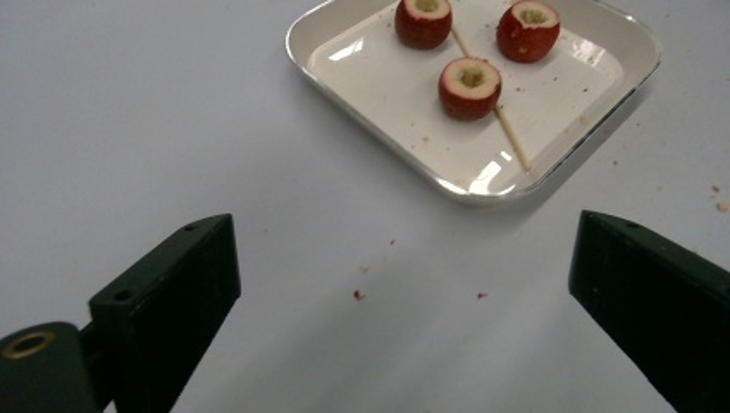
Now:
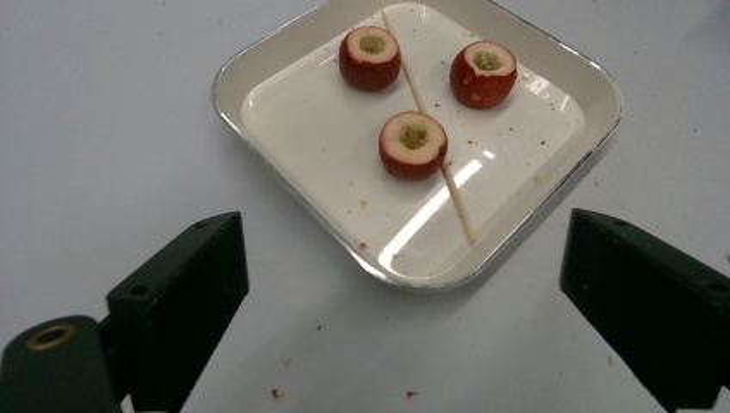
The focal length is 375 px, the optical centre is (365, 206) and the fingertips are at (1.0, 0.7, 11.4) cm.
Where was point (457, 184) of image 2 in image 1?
[509, 124]
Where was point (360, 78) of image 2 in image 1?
[416, 35]
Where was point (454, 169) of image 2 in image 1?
[505, 111]
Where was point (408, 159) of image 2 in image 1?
[469, 95]
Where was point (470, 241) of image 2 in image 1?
[525, 169]
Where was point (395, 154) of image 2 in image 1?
[456, 91]
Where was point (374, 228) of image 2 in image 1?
[437, 159]
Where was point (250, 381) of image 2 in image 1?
[333, 285]
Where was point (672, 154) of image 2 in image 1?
[709, 98]
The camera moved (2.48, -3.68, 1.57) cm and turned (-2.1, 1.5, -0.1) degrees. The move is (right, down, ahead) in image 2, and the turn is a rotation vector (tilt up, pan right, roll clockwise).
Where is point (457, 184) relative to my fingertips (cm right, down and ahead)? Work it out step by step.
Same point in image 1: (509, 124)
Lens distortion: small
Without the rotation = (509, 124) rotated by (2.1, -1.5, 0.1) degrees = (499, 111)
Disparity in y = 111 - 184 = -73 px
Pixels from centre = 111 - 206 = -95 px
Depth = (focal length * move down - pixels from centre * move ahead) / disparity = (375 * (-3.68) - (-95) * 1.57) / (-73) = (-1380 - (-149.15)) / (-73) = -1230.85 / (-73) = 16.9 cm
Right of the camera = (x - centre x) * depth / focal length = (457 - 365) * 16.9 / 375 = 4.1 cm
Down from the camera = (y - centre y) * depth / focal length = (184 - 206) * 16.9 / 375 = -1.0 cm
From the fingertips = (right, down, depth) - fingertips = (4.1, -1.0, 16.9) - (1.0, 0.7, 11.4) = (3.1, -1.7, 5.5) cm
Between the fingers? no
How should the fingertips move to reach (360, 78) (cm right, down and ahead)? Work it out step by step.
Same point in image 1: (416, 35)
Lens distortion: small
Without the rotation = (416, 35) rotated by (2.1, -1.5, 0.1) degrees = (407, 19)
Disparity in y = 19 - 78 = -59 px
Pixels from centre = 19 - 206 = -187 px
Depth = (focal length * move down - pixels from centre * move ahead) / disparity = (375 * (-3.68) - (-187) * 1.57) / (-59) = (-1380 - (-293.59)) / (-59) = -1086.41 / (-59) = 18.4 cm
Right of the camera = (x - centre x) * depth / focal length = (360 - 365) * 18.4 / 375 = -0.2 cm
Down from the camera = (y - centre y) * depth / focal length = (78 - 206) * 18.4 / 375 = -6.3 cm
From the fingertips = (right, down, depth) - fingertips = (-0.2, -6.3, 18.4) - (1.0, 0.7, 11.4) = (-1.2, -7.0, 7.0) cm
Between the fingers? no
